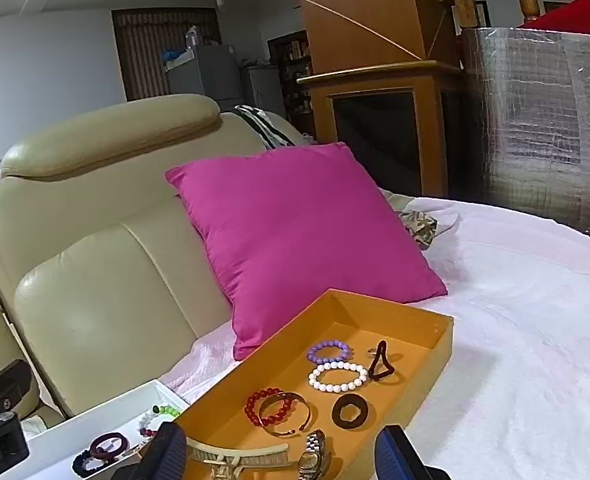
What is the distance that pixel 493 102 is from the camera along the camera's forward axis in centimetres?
103.8

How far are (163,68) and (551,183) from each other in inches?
164.93

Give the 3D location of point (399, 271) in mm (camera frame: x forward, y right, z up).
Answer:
(645, 176, -48)

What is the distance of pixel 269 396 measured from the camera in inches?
18.29

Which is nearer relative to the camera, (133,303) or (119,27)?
(133,303)

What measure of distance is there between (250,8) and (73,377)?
18.624 feet

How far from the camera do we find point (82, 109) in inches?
133.95

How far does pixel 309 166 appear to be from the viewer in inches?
27.57

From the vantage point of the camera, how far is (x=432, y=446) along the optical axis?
0.349 metres

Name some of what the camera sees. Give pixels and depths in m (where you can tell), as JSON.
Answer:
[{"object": "red bead bracelet", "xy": [261, 407]}, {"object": "watch", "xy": [313, 461], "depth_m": 0.350}, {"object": "orange tray", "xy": [244, 381], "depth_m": 0.456}, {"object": "white tray", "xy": [41, 463], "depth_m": 0.372}, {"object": "purple bead bracelet", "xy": [328, 351]}]

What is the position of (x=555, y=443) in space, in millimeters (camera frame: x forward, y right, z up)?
(309, 284, -195)

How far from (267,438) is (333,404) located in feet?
0.290

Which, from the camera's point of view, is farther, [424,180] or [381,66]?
[424,180]

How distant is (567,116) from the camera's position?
35.37 inches

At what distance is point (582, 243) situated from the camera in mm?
671

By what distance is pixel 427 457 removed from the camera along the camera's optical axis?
335 mm

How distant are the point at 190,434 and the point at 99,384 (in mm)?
208

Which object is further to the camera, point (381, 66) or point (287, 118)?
point (287, 118)
